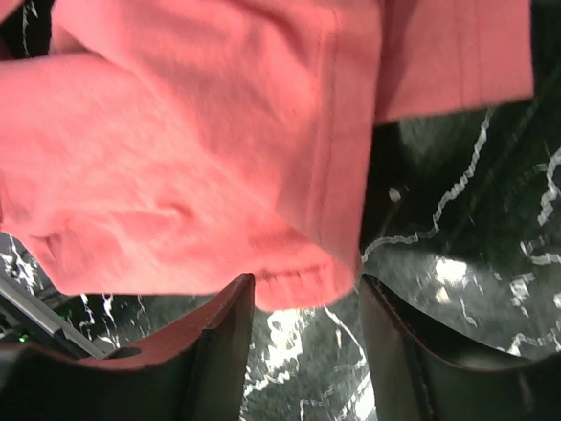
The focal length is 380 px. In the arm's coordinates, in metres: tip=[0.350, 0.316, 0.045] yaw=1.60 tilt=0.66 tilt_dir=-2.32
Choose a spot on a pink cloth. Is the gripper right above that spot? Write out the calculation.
Pink cloth: at (163, 96)
Spot straight below the gripper: (332, 257)
Gap right in the picture: about -0.049 m
Gap up in the picture: about 0.069 m
Picture right, in the arm's axes = (cos(yaw), sin(yaw)) = (cos(1.60), sin(1.60)) = (-0.029, 1.000)
Picture up, in the arm's axes = (-sin(yaw), cos(yaw)) = (-1.000, -0.029)
Move = gap right * picture right + gap up * picture up = -0.049 * (-0.029, 1.000) + 0.069 * (-1.000, -0.029) = (-0.068, -0.051) m
Target = tip + move = (0.350, 0.316) + (-0.068, -0.051) = (0.282, 0.265) m
Distance to move = sqrt((-0.068)^2 + (-0.051)^2) = 0.085 m
Lined up (within 0.02 m)? 0.085 >= 0.02, so no
